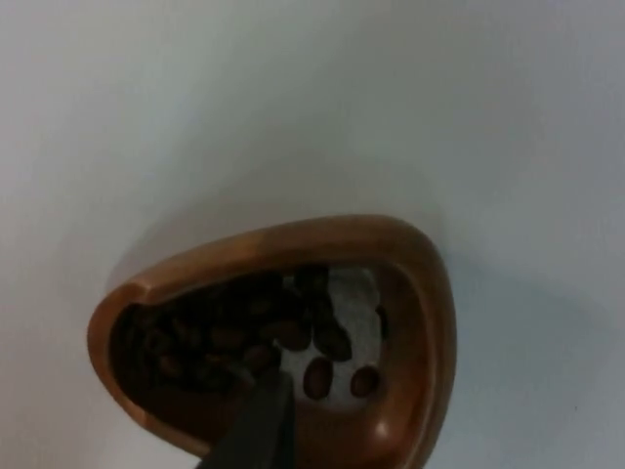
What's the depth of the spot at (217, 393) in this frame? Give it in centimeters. 16.5 cm
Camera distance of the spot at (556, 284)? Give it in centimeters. 16.7 cm
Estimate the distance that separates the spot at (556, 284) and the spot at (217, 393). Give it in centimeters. 9.9 cm
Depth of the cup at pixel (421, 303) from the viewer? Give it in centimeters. 14.5 cm
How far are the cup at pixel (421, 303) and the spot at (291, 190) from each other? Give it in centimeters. 4.8 cm
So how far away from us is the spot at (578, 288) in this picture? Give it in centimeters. 16.8 cm
